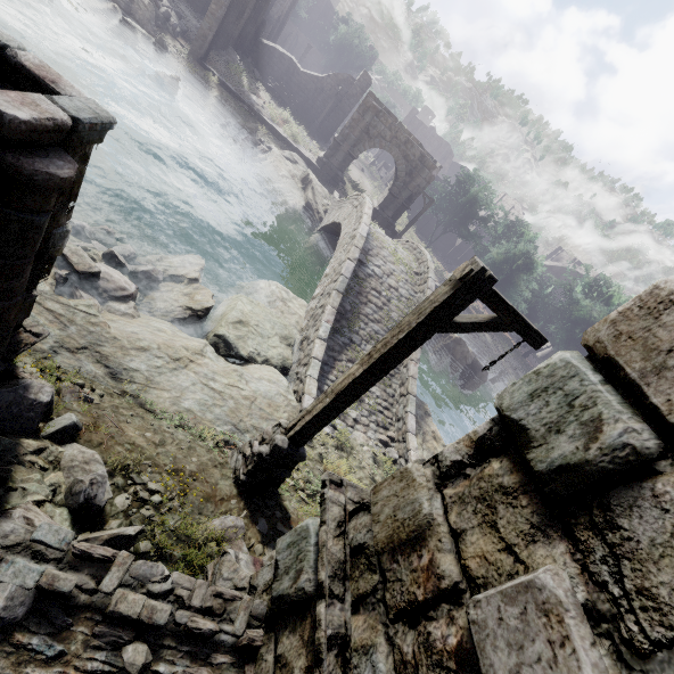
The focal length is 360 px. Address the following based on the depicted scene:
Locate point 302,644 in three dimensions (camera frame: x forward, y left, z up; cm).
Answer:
(266, 26, -227)

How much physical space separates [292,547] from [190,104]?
84.3 ft

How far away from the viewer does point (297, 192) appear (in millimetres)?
22786

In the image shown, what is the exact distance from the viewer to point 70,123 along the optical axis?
2952 millimetres

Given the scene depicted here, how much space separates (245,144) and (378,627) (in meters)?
25.4

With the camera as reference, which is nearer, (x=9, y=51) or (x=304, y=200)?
(x=9, y=51)

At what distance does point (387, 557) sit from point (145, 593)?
1.89 meters

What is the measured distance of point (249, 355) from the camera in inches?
360

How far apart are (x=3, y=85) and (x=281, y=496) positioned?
19.4ft

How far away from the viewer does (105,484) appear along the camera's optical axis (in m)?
3.89

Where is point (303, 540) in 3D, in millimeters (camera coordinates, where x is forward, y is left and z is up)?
(3172, 293, -1777)

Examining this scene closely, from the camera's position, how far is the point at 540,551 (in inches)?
68.9

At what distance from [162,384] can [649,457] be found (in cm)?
679

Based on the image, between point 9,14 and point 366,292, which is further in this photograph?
point 9,14

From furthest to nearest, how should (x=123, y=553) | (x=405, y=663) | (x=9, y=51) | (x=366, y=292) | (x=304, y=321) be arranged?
(x=366, y=292), (x=304, y=321), (x=9, y=51), (x=123, y=553), (x=405, y=663)

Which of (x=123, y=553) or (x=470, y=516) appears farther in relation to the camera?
(x=123, y=553)

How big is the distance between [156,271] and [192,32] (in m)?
26.3

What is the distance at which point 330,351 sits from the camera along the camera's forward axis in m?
11.6

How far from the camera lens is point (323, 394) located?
5.11 metres

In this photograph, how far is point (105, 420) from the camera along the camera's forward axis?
16.3 ft

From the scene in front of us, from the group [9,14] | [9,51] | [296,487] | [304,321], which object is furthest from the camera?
[9,14]

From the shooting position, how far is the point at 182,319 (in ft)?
28.9

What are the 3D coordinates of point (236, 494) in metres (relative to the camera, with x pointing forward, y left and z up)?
(5.38, 1.49, -2.33)
